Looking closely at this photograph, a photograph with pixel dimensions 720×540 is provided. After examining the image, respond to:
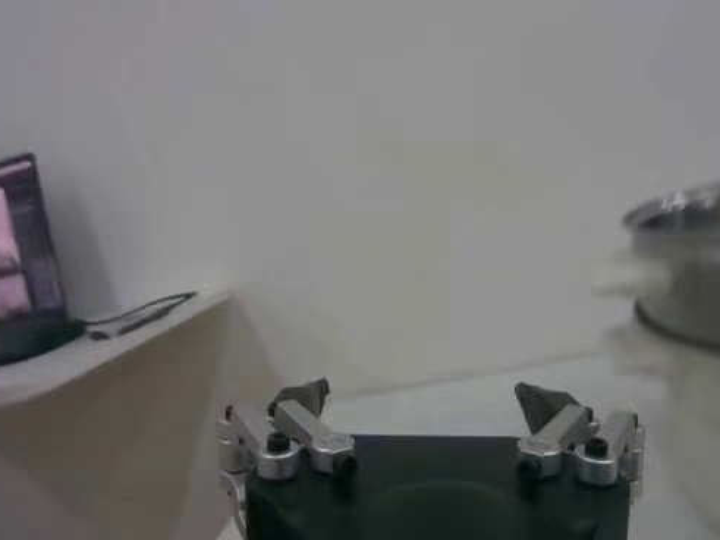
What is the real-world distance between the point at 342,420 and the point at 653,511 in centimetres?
40.1

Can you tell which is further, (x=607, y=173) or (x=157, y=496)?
(x=157, y=496)

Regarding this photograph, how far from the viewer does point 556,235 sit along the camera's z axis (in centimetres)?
62.9

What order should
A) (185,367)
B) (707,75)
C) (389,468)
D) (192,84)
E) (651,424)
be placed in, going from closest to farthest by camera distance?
(389,468) → (651,424) → (707,75) → (192,84) → (185,367)

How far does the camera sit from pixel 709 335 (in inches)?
10.18

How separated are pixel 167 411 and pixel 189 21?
0.601 m

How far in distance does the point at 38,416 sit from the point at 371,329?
0.622 meters

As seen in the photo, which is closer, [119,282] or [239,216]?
[239,216]

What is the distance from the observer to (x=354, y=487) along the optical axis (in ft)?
0.463

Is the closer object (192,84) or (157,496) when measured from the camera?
(192,84)

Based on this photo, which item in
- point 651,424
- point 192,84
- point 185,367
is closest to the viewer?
point 651,424

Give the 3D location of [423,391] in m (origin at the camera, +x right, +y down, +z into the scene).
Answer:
(0.091, 0.173, 0.683)

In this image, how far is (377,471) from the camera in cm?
15.0

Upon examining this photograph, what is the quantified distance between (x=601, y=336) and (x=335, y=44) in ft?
1.773

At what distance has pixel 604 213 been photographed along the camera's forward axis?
1.997 ft

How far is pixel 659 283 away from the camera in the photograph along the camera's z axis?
0.281 m

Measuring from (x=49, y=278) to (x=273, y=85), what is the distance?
439mm

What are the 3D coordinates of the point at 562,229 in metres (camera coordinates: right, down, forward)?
(0.272, -0.054, 0.626)

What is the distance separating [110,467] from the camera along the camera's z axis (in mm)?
873

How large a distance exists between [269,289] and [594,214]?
0.476 metres

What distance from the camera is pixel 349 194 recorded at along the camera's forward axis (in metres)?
0.688

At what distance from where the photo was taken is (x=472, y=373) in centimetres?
68.7

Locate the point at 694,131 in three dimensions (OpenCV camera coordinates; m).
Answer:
(0.420, -0.174, 0.565)
